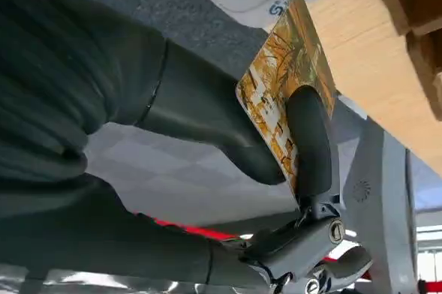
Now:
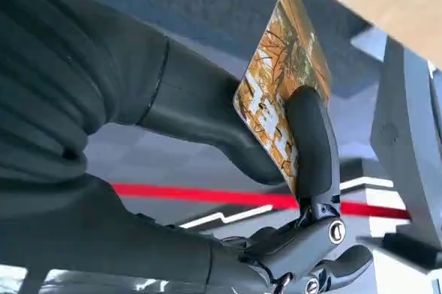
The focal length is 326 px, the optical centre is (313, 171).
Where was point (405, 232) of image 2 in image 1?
[363, 292]
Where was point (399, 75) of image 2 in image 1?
[378, 137]
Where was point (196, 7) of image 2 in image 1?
[196, 38]
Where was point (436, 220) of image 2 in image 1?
[394, 283]
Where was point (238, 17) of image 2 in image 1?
[235, 54]
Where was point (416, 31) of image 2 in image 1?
[398, 122]
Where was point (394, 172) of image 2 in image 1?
[360, 227]
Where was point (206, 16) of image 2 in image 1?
[205, 48]
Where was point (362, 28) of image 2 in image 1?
hidden
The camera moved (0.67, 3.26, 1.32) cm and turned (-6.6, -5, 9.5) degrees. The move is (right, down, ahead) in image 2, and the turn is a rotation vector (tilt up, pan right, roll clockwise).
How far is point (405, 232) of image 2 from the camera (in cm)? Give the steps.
Same point in image 1: (363, 292)
Lens distortion: small
Without the rotation = (363, 292) rotated by (6.6, 5, -9.5) degrees = (406, 241)
Parallax in y = 241 − 232 = 9 px, too small to triangulate
Depth ≈ 117.5 cm
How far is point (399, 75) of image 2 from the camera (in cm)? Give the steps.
Same point in image 1: (378, 137)
Lens distortion: small
Without the rotation = (378, 137) rotated by (6.6, 5, -9.5) degrees = (400, 84)
Parallax in y = 84 − 75 = 9 px, too small to triangulate
Depth ≈ 128.1 cm
